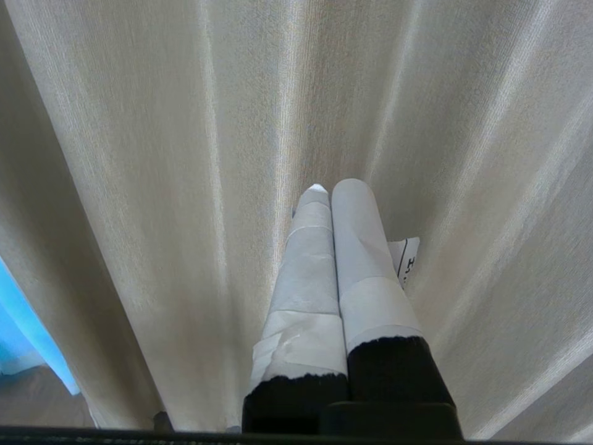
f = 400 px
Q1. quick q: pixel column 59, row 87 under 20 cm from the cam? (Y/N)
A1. N

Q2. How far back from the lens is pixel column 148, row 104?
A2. 50.1 cm

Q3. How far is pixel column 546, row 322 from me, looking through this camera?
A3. 71.3 cm

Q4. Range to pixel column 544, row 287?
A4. 66.2 cm

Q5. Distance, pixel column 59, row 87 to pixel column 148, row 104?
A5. 10.2 cm

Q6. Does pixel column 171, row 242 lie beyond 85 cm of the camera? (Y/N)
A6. N

